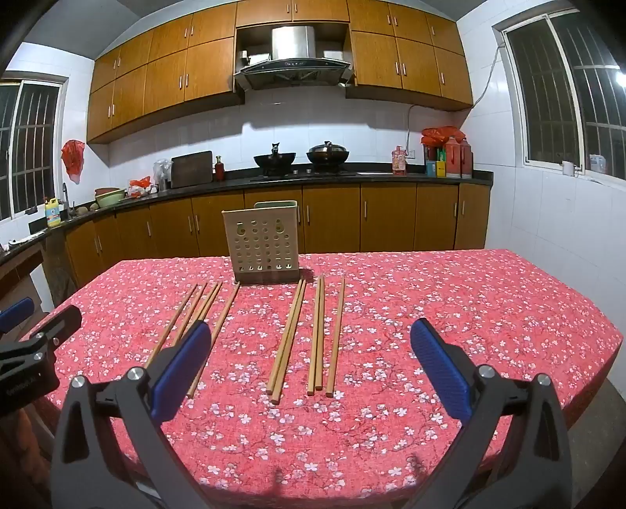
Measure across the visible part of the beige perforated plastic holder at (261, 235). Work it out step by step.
Actual size ≈ 12.9 cm
Opposite edges: (228, 244), (297, 241)
Size in the image = √((297 - 228)² + (244 - 241)²) = 69 px
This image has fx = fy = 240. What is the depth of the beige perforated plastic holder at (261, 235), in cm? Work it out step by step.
Depth = focal length · actual size / size in the image = 240 · 12.9 / 69 = 44.9 cm
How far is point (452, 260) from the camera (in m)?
0.528
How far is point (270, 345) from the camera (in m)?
0.291
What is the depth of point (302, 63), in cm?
130.7
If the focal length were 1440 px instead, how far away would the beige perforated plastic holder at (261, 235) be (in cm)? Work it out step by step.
Depth = focal length · actual size / size in the image = 1440 · 12.9 / 69 = 269.2 cm
